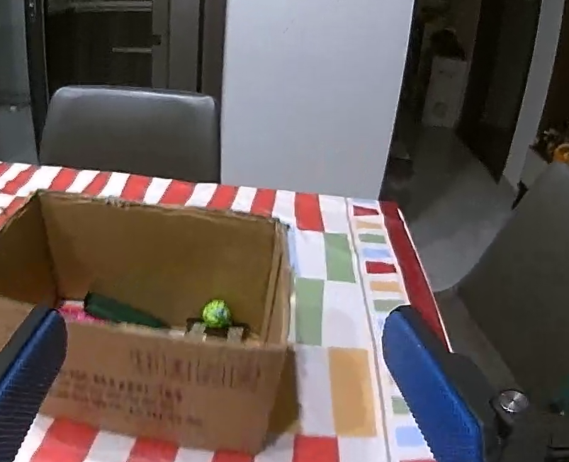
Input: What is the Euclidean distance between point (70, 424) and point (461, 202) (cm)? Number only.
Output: 243.5
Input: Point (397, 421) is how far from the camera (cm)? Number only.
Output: 38.1
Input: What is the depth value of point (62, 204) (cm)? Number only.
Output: 36.2
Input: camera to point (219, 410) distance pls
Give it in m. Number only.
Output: 0.287
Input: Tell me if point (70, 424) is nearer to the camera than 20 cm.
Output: no
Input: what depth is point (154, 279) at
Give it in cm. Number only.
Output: 40.7
